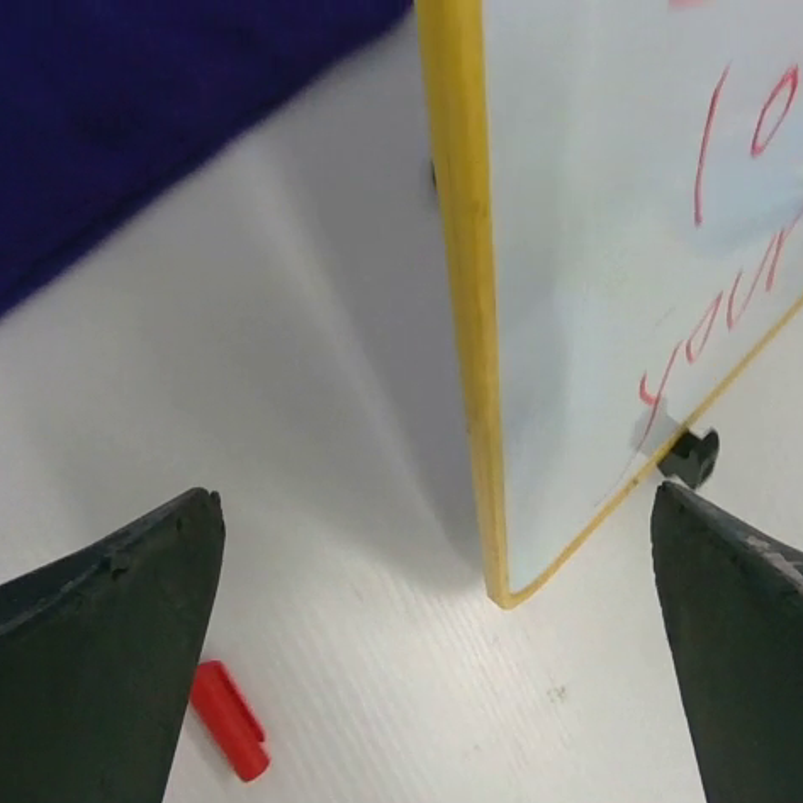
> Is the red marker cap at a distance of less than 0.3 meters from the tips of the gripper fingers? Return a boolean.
true
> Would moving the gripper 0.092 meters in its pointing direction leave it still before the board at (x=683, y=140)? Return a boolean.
false
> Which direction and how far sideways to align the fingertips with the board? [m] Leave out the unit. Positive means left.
-0.047
